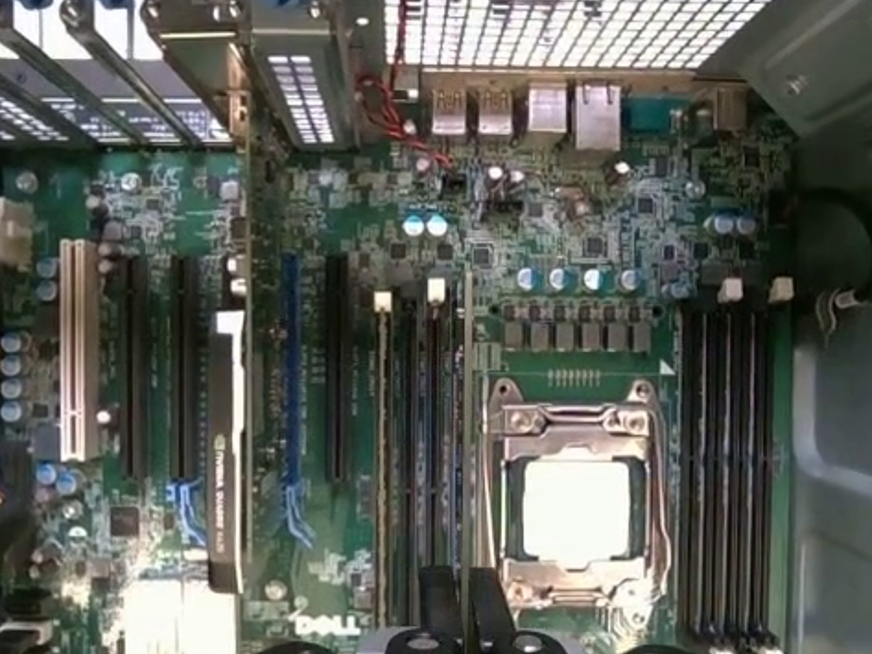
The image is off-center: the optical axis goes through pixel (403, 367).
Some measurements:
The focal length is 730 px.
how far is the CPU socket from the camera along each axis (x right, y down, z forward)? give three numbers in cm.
6.9, 4.1, 29.1
